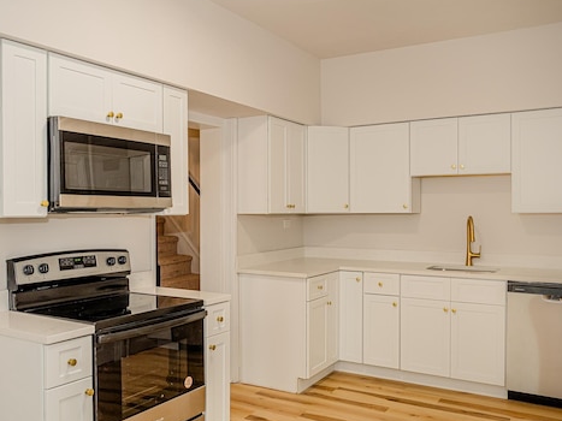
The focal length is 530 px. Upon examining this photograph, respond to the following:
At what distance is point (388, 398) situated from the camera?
3.97 metres

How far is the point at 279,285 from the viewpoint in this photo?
4106mm

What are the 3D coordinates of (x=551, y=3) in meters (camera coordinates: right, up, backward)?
(1.81, 1.39, -3.73)

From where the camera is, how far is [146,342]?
2.48 meters

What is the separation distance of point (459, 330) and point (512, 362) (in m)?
0.41

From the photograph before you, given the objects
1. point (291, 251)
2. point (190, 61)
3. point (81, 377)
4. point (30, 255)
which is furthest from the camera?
point (291, 251)

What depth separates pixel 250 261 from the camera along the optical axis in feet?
14.4

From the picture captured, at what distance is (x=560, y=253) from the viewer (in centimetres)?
426

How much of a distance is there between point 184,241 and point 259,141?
1.93 m

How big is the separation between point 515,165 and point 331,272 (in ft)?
5.29

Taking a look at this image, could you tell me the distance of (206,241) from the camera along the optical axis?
4.31 m

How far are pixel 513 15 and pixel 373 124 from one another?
1.33m

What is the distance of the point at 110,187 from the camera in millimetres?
2581

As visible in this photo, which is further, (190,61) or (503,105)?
(503,105)

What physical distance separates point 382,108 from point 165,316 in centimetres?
295

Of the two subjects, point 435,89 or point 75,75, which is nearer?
point 75,75

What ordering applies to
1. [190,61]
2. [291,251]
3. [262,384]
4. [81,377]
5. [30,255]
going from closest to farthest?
[81,377]
[30,255]
[190,61]
[262,384]
[291,251]

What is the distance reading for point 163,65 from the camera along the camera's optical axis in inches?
119

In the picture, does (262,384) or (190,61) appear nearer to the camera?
(190,61)

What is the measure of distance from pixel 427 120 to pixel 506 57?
738 millimetres

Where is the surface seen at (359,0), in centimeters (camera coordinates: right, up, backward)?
(51, 139, -359)

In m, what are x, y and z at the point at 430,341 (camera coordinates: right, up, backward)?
(1.15, -1.01, -4.19)

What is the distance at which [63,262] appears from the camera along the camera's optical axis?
2.71 m
